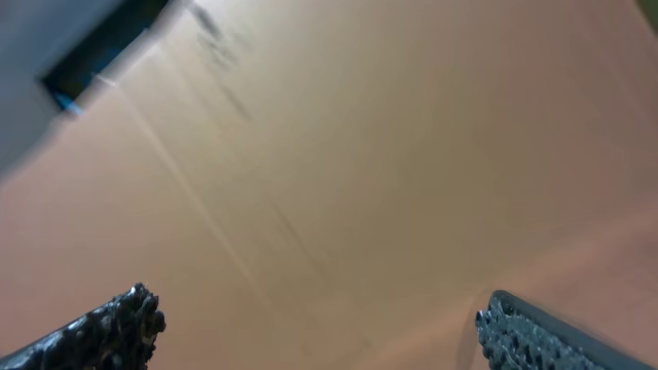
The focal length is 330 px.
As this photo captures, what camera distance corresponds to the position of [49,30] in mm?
2310

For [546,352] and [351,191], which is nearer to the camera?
[546,352]

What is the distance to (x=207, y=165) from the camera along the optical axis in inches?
26.27

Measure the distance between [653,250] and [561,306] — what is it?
145 mm

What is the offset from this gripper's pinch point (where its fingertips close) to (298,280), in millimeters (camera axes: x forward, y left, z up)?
(575, 55, -159)

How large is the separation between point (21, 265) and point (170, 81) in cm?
58.6

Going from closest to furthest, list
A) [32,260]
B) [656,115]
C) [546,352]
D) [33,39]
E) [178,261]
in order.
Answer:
[546,352], [656,115], [178,261], [32,260], [33,39]

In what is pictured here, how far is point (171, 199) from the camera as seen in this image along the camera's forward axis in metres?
0.69

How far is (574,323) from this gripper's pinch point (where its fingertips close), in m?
0.49

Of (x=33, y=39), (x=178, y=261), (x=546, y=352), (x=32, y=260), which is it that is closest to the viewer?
(x=546, y=352)

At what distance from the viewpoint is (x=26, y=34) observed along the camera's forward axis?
7.462 ft

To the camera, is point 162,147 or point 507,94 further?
point 162,147

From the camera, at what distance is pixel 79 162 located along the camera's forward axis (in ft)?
2.35

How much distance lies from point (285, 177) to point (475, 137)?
0.35 metres

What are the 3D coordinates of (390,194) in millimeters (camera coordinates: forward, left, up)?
(619, -119, -21)

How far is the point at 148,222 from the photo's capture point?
2.315ft

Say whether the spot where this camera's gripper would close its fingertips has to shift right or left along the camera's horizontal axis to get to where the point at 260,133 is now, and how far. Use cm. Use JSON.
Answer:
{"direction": "left", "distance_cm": 12.5}

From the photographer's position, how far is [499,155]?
58.0 cm

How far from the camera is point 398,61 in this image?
0.58 metres

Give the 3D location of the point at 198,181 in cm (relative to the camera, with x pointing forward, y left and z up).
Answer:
(67.5, 25.7, 0.4)

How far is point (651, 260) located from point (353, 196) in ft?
1.43

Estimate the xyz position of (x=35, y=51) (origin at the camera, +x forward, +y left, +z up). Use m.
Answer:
(2.371, 2.083, 0.945)

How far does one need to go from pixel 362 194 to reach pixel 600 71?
43.9cm

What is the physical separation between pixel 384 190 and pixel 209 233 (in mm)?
367

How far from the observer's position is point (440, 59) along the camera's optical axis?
1.865 feet

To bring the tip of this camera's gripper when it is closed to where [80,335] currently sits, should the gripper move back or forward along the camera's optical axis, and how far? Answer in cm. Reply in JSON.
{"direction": "back", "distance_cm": 2.8}

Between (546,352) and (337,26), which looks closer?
(546,352)
